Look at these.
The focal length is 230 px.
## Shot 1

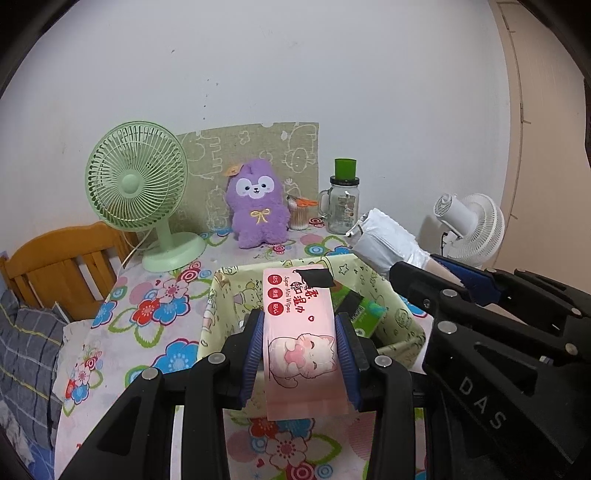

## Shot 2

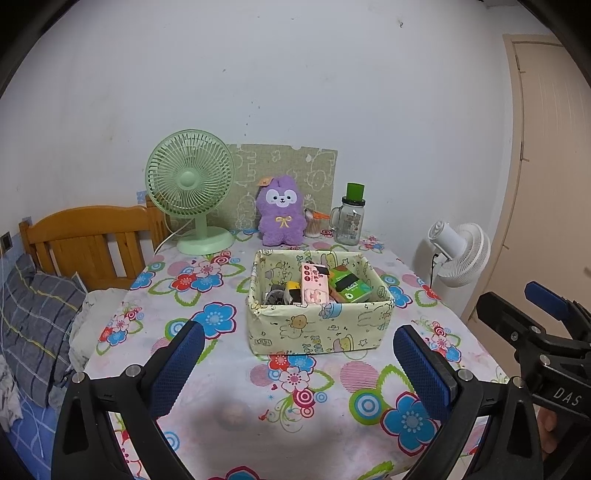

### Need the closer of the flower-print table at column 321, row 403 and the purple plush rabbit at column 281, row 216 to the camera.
flower-print table

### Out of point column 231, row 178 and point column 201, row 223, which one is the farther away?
point column 201, row 223

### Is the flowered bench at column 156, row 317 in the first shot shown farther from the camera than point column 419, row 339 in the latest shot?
yes

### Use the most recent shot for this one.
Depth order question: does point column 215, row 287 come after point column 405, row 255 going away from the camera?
no

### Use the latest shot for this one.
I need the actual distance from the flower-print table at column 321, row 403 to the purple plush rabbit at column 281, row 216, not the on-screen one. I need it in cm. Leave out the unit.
49.1

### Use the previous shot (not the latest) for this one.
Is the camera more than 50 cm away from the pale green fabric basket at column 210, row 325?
no

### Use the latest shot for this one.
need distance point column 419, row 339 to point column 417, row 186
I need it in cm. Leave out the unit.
88.2

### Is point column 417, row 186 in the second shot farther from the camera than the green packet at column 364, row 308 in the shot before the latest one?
yes

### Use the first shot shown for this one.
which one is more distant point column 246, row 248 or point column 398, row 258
point column 246, row 248

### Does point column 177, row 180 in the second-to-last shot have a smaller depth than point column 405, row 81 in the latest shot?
yes

